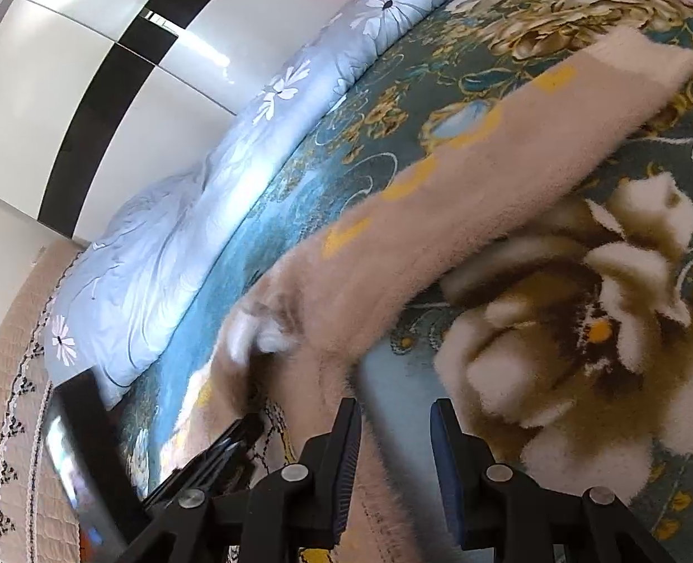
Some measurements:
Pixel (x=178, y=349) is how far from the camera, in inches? 23.7
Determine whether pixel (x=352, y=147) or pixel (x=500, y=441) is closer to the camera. pixel (x=500, y=441)
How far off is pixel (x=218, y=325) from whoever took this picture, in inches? 18.1
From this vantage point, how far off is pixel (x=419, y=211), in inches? 7.7
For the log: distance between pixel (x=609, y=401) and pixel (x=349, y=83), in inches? 21.0
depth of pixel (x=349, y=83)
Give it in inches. 18.9
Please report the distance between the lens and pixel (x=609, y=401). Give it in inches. 3.8
